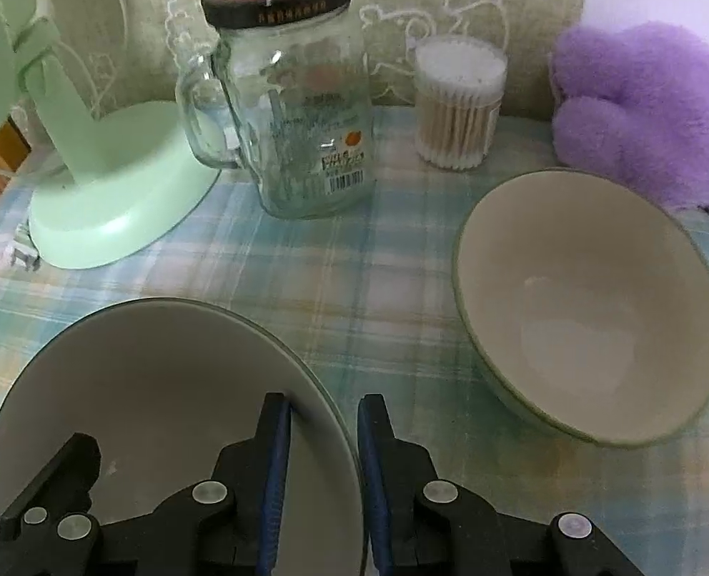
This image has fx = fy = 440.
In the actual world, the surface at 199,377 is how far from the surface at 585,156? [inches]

approx. 10.2 in

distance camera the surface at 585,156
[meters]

approx. 0.249 m

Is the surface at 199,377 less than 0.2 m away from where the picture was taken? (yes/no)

yes

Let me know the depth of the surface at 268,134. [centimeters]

approx. 20.9 cm

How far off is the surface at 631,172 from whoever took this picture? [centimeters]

approx. 24.0 cm

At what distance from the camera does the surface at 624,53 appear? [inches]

approx. 8.6 in

